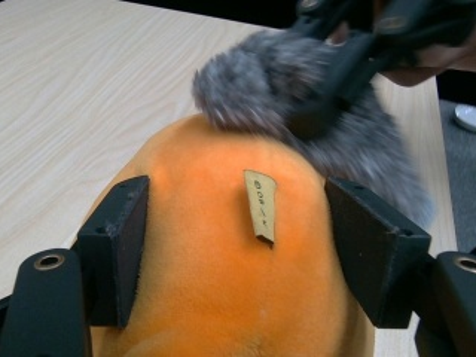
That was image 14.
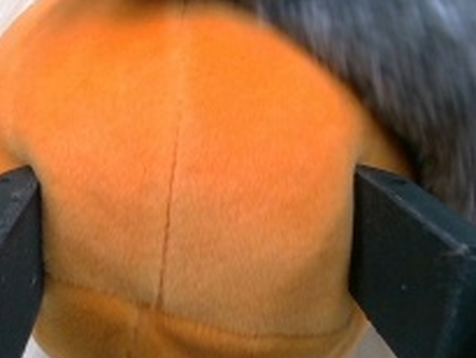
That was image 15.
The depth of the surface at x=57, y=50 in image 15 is 0.082m.
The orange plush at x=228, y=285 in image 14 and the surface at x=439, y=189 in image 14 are 0.236m apart.
